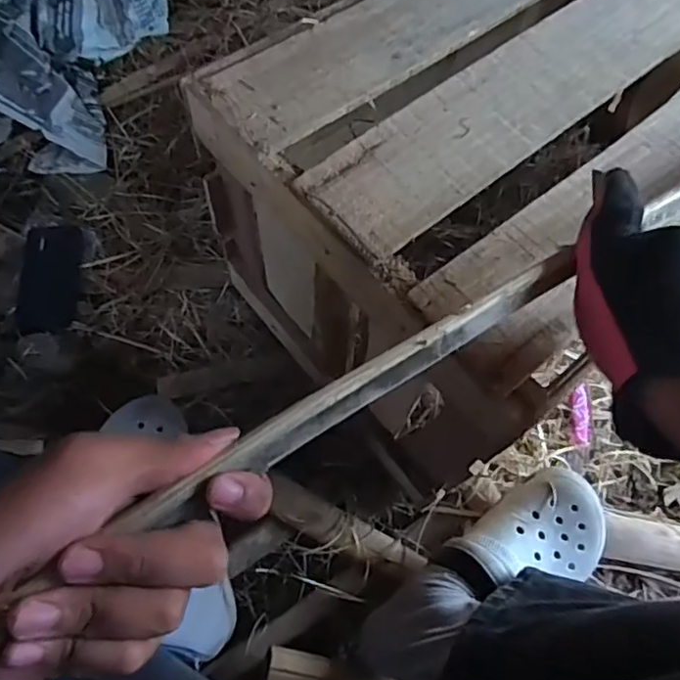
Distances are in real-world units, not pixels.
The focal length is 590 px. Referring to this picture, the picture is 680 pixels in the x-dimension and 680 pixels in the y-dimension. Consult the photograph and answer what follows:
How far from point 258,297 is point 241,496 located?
1.690 feet

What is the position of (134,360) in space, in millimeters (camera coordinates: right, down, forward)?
(-280, 28, 804)

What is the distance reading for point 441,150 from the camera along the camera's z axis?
44.5 cm

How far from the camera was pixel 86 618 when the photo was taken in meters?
0.208

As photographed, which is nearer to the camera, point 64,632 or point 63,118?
point 64,632

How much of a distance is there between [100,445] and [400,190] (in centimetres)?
28.7

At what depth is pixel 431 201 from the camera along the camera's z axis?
1.395 ft

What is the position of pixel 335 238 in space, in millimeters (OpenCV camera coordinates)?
(-4, -74, 425)

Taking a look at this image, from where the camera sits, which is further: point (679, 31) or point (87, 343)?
point (87, 343)

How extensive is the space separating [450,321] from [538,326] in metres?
0.112

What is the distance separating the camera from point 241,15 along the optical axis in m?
0.964

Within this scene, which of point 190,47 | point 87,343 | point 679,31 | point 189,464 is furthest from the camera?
point 190,47

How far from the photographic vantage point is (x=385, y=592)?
66.6 centimetres

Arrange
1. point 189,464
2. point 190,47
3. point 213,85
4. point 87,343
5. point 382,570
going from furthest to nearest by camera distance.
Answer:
point 190,47 > point 87,343 > point 382,570 > point 213,85 > point 189,464

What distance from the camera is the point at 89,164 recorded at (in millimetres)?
907

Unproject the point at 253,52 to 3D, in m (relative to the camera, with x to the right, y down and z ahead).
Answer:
(-0.073, -0.243, 0.491)

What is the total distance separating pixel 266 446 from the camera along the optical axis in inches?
9.96

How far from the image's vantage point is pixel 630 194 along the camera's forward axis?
33.7cm

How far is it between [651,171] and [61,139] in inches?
32.21

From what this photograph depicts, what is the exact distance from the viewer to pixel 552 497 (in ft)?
2.099

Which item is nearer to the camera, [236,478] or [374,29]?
[236,478]

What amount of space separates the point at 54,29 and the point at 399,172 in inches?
29.71

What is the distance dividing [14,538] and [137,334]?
676 mm
